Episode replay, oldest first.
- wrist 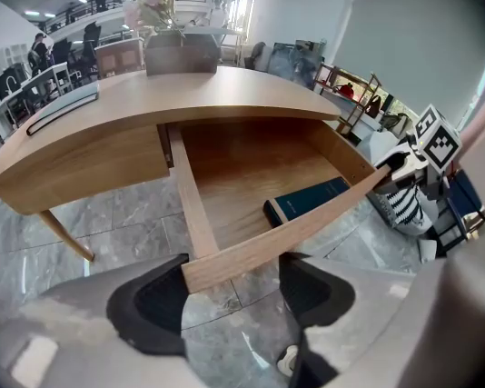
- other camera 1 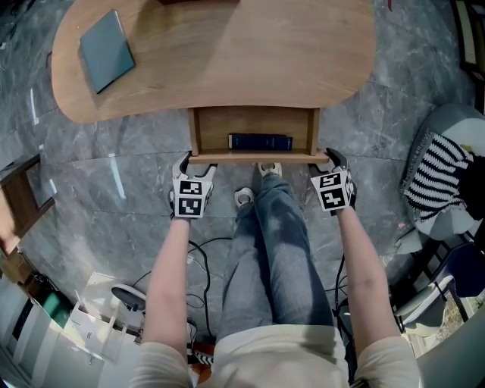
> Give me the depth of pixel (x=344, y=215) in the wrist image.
66.8 centimeters.
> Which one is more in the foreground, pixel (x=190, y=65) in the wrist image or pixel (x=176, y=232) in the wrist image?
Pixel (x=190, y=65) in the wrist image.
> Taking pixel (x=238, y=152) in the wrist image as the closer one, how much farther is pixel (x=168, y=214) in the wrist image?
31.5 centimeters.
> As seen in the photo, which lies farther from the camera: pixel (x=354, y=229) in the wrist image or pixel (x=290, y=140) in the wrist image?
Pixel (x=354, y=229) in the wrist image.
